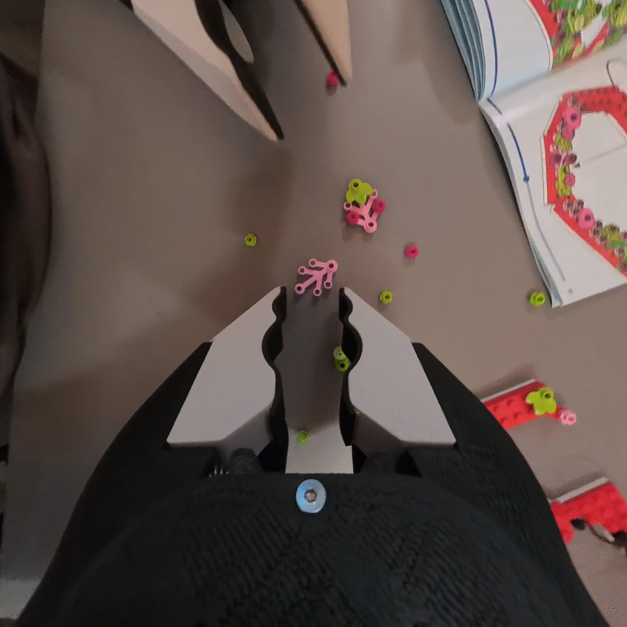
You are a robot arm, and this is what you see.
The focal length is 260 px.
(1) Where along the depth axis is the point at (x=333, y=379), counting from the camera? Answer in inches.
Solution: 6.6 in
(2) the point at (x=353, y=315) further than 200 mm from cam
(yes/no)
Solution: No
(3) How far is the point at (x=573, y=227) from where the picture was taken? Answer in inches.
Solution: 5.8 in
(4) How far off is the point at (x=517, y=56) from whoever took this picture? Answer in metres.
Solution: 0.135 m
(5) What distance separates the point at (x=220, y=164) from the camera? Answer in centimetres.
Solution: 16.7 cm
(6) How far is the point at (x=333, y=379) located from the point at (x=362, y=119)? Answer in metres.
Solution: 0.159 m
